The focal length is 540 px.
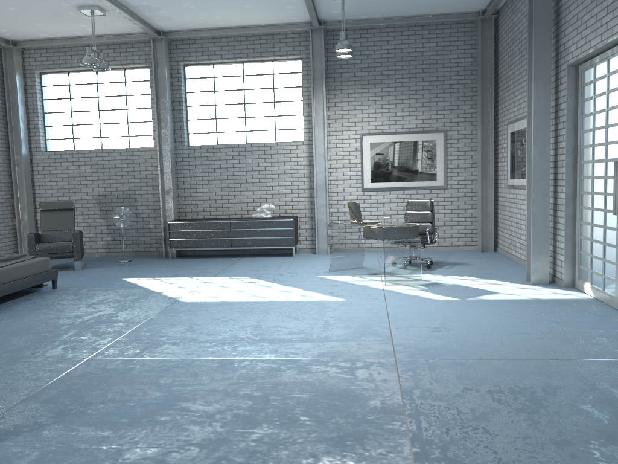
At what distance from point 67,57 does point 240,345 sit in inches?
312

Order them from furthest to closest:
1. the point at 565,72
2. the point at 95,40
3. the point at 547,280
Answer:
the point at 95,40
the point at 547,280
the point at 565,72

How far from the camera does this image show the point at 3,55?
9681 mm

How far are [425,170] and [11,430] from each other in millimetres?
7739

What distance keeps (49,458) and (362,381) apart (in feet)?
6.03

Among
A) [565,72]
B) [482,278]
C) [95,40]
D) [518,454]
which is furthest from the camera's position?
[95,40]

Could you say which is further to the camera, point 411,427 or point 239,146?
point 239,146

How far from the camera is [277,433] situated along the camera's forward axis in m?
2.80

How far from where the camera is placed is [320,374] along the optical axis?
3624 millimetres

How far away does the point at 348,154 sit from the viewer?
375 inches

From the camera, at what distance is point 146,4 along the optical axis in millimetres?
7992

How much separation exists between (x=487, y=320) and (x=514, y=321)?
227 mm

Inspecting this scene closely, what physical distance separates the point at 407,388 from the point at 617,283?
2882mm

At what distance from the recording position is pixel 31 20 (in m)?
8.59

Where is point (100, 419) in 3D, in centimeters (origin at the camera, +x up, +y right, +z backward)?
(-106, -118, -304)

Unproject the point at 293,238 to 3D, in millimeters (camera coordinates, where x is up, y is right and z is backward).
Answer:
(-109, -266, -9238)

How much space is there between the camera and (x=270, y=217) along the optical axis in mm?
9417

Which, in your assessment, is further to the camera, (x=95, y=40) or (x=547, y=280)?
(x=95, y=40)

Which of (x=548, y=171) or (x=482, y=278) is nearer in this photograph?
(x=548, y=171)

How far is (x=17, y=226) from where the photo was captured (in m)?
9.98

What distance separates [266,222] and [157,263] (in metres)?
1.97

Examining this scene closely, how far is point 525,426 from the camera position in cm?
279

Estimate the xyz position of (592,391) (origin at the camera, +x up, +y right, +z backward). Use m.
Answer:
(-0.96, 1.70, -3.20)
